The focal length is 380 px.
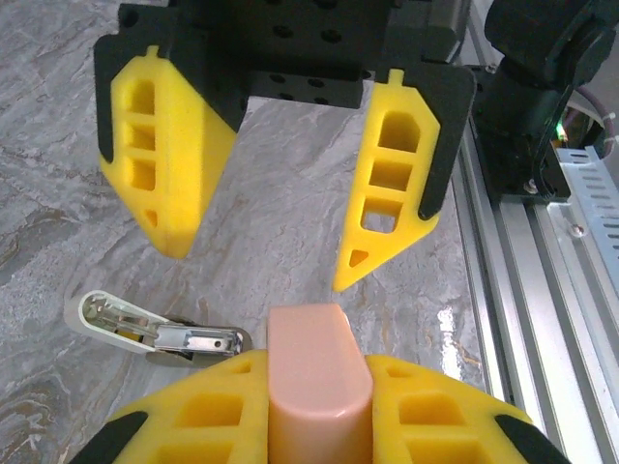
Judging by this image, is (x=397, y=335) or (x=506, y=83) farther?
(x=506, y=83)

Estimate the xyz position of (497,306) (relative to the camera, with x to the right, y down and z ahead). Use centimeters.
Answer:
(13.7, 5.5, 28.1)

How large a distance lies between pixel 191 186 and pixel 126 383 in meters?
0.18

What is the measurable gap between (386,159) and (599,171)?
360 mm

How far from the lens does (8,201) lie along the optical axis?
33.3cm

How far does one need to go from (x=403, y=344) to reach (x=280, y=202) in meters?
0.16

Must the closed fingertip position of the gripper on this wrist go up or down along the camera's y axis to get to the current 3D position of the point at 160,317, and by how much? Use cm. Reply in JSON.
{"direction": "down", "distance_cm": 2.0}

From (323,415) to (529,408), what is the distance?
0.23 metres

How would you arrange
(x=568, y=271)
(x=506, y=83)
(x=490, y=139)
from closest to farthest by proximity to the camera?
(x=568, y=271) → (x=506, y=83) → (x=490, y=139)

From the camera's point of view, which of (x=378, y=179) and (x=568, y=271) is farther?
(x=568, y=271)

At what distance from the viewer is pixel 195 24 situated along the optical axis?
4.64 inches

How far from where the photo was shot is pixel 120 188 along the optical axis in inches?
4.83

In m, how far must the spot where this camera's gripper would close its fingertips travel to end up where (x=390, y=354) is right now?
0.18

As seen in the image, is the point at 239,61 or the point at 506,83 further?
the point at 506,83

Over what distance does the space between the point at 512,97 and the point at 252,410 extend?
0.36m

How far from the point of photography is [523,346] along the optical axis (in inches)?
10.34

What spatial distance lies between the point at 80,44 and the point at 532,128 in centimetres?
53.7

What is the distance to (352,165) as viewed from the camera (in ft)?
1.18

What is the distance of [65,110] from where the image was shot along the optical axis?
404mm

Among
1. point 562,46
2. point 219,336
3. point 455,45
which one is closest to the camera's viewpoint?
point 455,45

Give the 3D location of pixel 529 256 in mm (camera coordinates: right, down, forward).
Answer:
(174, 19, 305)

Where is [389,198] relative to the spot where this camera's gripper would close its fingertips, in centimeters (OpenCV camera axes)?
(1.9, -4.4, 1.2)

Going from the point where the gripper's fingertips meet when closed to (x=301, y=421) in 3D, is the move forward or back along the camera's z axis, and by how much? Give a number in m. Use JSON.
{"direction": "back", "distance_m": 0.026}

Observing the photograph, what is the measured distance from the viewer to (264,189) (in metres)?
0.34

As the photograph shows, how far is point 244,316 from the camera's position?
0.27m

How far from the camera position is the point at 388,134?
10.6 cm

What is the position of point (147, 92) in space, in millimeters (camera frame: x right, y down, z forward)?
(-52, -44, 117)
